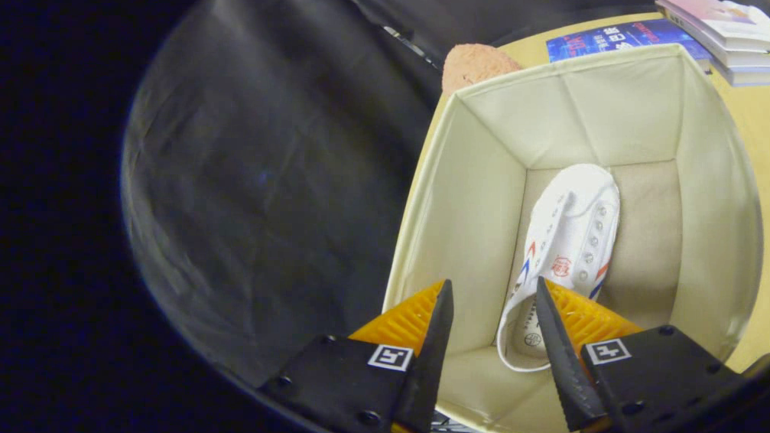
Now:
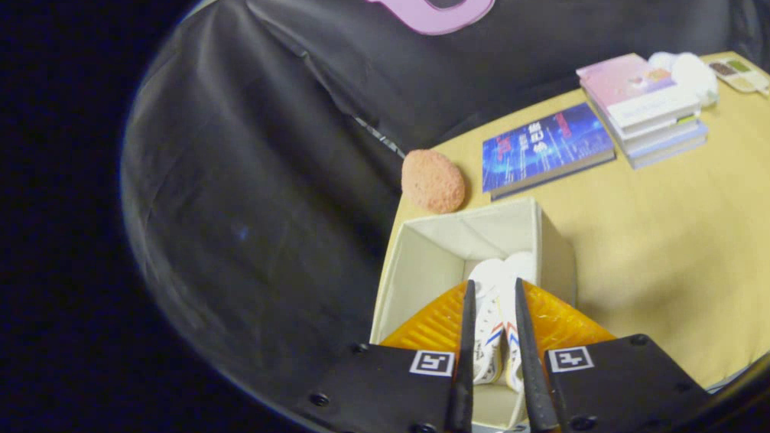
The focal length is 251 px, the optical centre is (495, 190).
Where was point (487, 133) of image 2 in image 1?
[549, 36]
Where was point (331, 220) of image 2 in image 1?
[350, 136]
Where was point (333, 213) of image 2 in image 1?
[353, 127]
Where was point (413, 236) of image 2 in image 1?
[466, 116]
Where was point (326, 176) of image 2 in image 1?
[348, 86]
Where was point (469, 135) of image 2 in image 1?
[524, 41]
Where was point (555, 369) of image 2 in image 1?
on the gripper
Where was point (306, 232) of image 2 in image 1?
[317, 150]
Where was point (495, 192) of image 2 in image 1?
hidden
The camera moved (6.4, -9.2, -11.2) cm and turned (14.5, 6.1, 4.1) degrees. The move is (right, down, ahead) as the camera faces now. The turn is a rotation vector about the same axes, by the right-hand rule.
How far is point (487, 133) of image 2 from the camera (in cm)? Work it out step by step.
In image 1: (549, 36)
Lens distortion: too large to triangulate
Estimated depth: about 67.4 cm
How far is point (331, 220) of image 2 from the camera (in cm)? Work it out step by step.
In image 1: (350, 136)
Lens distortion: too large to triangulate
Estimated depth: about 60.4 cm
